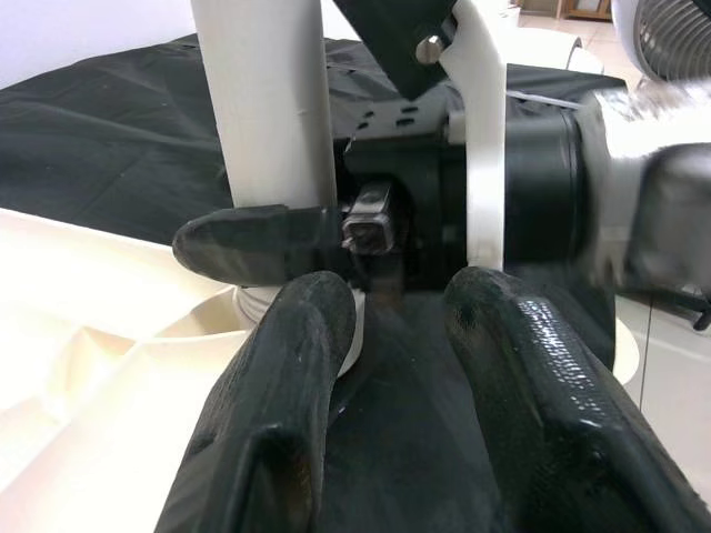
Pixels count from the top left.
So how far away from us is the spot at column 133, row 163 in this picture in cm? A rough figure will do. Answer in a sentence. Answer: That's 35 centimetres.
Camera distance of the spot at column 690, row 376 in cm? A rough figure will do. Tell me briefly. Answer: Looks like 87 centimetres.
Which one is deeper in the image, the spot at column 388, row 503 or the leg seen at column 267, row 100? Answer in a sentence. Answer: The spot at column 388, row 503 sits farther back.
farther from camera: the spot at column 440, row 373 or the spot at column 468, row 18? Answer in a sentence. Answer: The more distant is the spot at column 440, row 373.
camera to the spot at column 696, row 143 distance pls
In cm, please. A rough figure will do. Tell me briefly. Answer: 10 centimetres from the camera.
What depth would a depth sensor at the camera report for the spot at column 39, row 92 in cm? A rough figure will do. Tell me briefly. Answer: Maybe 50 centimetres.
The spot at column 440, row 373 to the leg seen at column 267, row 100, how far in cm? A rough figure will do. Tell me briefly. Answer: 13 centimetres or so.
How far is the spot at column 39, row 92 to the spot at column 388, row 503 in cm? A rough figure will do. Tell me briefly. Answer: Around 57 centimetres.
